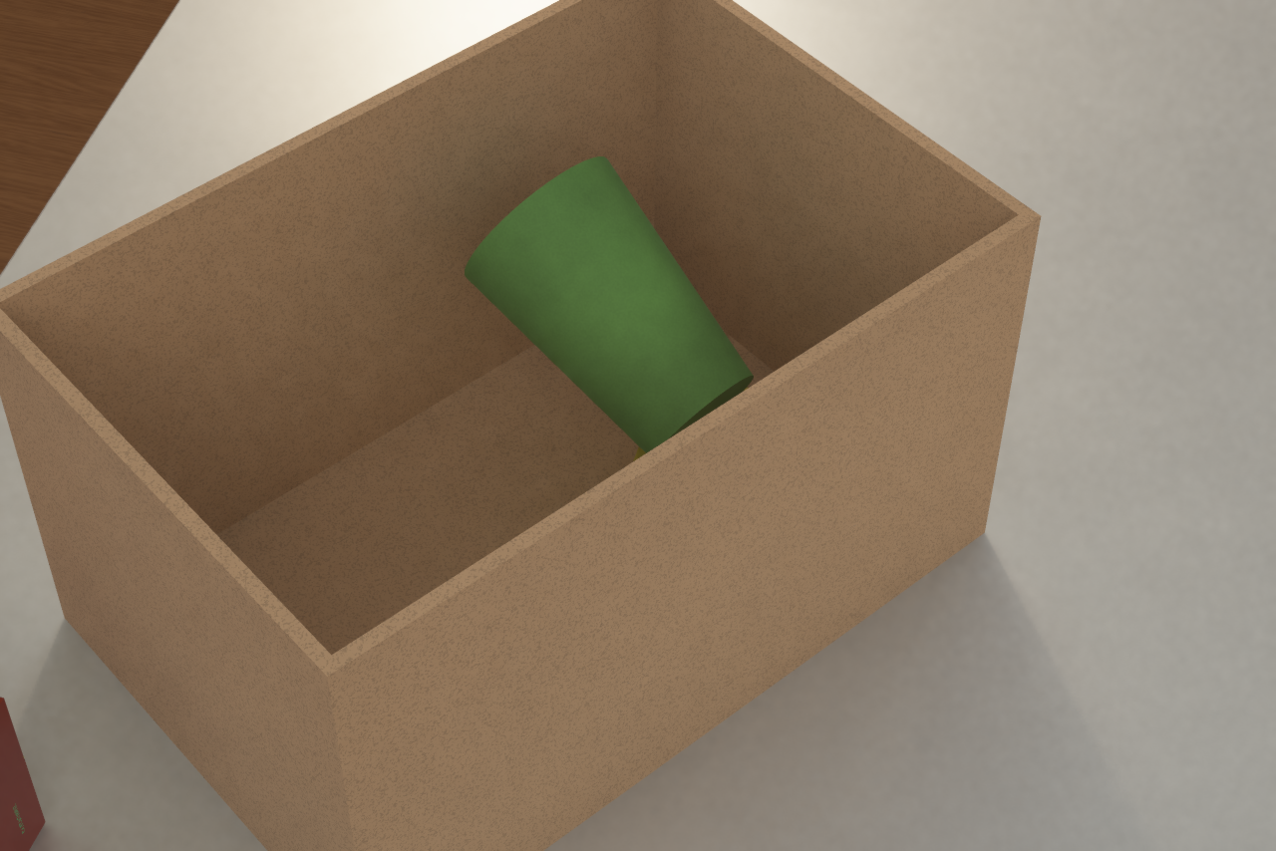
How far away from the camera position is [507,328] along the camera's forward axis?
974 mm

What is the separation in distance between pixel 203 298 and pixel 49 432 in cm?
8.6

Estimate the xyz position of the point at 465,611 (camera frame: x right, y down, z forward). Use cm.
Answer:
(-5.2, 5.6, 70.1)

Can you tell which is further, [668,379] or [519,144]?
[519,144]

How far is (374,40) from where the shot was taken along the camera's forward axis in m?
1.137

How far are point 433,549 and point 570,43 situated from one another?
204mm

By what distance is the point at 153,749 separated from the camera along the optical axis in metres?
0.858

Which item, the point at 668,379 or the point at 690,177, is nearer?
the point at 668,379

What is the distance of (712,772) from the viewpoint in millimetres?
852

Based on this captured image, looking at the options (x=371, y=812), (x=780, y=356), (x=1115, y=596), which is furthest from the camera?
(x=780, y=356)

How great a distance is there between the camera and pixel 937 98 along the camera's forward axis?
1109 millimetres

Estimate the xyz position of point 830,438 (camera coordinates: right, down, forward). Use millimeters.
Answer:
(65, 5, 795)

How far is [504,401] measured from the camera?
0.972 meters

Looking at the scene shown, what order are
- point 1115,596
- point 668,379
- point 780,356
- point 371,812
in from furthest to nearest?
point 780,356
point 1115,596
point 668,379
point 371,812

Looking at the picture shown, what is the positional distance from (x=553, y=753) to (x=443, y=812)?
47 millimetres

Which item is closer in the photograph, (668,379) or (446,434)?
(668,379)

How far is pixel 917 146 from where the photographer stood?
0.830 metres

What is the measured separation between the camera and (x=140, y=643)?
82.5 centimetres

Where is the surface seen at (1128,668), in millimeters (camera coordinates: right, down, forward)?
(186, 92, 885)

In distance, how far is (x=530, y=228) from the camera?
84.3 cm

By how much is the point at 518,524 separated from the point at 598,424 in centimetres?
6.2

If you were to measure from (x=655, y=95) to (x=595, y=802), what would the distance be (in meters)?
0.293

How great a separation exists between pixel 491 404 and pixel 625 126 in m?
0.127
